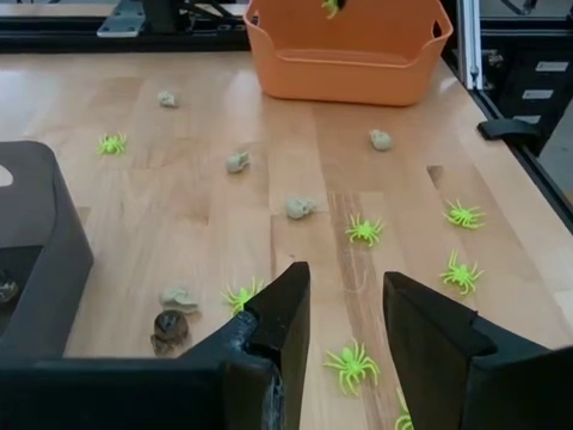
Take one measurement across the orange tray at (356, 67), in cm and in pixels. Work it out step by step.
Actual span: about 18.9 cm
Edge pixels: (252, 53), (441, 53)
Apparent span = 441 - 252 = 189 px
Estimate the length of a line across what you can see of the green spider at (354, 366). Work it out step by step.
Actual span: about 2.1 cm
Edge pixels: (339, 377), (369, 357)
Apparent span = sqrt((369 - 339)^2 + (377 - 357)^2) = 36 px
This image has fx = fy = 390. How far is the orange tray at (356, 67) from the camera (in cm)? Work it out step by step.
Depth = focal length * actual span / apparent span = 390 * 18.9 / 189 = 39.0 cm
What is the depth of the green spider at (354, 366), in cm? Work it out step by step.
Depth = focal length * actual span / apparent span = 390 * 2.1 / 36 = 22.8 cm
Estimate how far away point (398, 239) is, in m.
0.290
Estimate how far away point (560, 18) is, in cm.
56.3
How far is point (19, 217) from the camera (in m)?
0.256
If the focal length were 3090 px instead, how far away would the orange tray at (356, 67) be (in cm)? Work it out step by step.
Depth = focal length * actual span / apparent span = 3090 * 18.9 / 189 = 309.0 cm
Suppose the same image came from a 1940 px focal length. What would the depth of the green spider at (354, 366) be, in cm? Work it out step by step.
Depth = focal length * actual span / apparent span = 1940 * 2.1 / 36 = 113.2 cm
